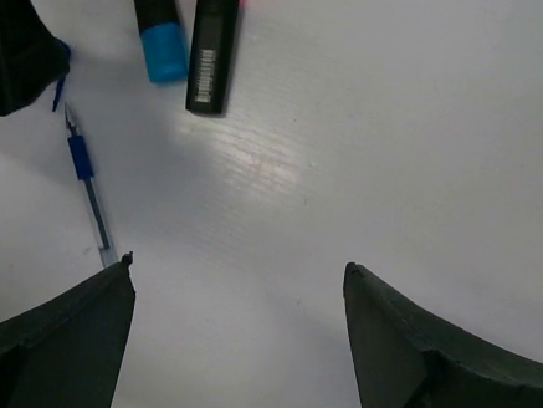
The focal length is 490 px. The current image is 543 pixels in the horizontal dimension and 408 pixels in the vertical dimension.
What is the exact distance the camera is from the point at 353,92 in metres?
0.303

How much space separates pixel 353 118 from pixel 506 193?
0.327 ft

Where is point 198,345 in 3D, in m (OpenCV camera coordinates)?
(-0.047, 0.090, 0.309)

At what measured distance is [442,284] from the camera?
0.291 metres

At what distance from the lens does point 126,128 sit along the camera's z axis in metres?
0.322

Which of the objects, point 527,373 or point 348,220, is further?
point 348,220

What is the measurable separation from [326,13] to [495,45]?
103 mm

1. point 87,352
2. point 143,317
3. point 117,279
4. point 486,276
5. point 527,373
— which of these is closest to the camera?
point 527,373

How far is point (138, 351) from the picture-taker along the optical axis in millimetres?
314

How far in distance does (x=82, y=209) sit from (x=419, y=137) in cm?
22.2

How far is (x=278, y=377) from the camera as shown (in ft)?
0.987

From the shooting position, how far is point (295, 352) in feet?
0.985

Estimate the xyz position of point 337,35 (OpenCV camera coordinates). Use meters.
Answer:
(0.041, -0.105, 0.306)

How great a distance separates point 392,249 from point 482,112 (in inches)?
3.82

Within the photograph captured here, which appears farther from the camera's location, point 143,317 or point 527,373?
point 143,317

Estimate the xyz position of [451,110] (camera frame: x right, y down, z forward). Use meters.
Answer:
(0.107, -0.056, 0.295)

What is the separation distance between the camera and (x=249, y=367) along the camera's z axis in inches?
11.95

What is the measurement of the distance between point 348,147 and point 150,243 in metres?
0.140

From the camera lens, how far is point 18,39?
0.755ft

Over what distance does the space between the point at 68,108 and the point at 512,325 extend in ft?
1.022

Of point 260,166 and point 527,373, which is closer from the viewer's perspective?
point 527,373

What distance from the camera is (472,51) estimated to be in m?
0.295

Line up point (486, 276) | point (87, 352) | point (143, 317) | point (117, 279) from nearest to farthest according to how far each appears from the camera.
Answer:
1. point (87, 352)
2. point (117, 279)
3. point (486, 276)
4. point (143, 317)
